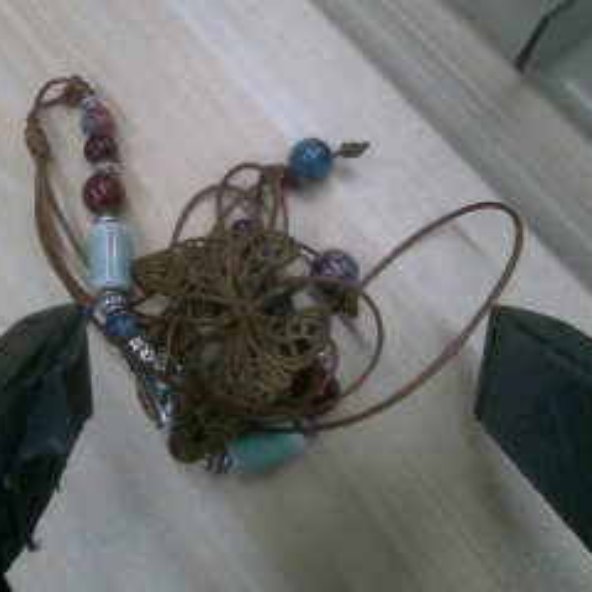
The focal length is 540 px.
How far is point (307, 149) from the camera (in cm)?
11.6
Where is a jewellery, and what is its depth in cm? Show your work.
Pixel: (210, 319)
Edge pixels: (45, 251), (458, 347)
Size in pixels = √((458 - 45)² + (347 - 251)²) = 424 px
True size ≈ 9.5 cm
Depth = focal length × true size / size in pixels = 540 × 9.5 / 424 = 12.1 cm
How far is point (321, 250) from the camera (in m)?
0.119
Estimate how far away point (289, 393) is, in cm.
10.3
